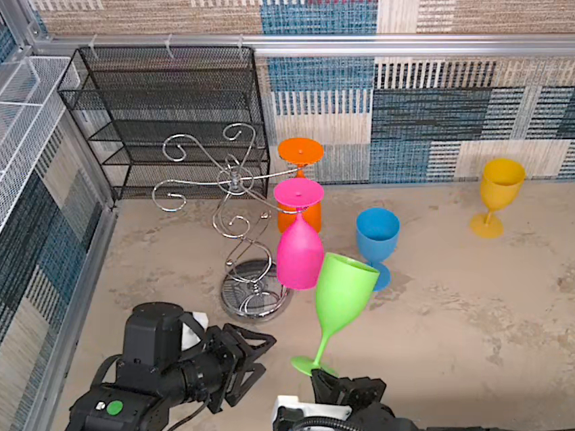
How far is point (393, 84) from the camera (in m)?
1.080
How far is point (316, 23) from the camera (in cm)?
96.3
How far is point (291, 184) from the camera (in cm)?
79.9
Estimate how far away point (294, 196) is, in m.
0.774
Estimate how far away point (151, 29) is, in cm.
95.5
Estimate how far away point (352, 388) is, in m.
0.626
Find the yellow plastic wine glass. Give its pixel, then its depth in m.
(500, 184), 1.024 m
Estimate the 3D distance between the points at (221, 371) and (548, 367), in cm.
62.0
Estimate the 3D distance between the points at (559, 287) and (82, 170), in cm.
107.5
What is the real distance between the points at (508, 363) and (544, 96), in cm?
57.7
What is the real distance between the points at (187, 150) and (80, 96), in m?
0.288
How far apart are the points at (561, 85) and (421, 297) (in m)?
0.542
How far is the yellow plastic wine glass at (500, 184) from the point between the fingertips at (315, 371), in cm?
55.2
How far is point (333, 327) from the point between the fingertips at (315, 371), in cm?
6.6
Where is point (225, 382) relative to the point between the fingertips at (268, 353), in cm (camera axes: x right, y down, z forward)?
-4.2, 1.6, -9.4
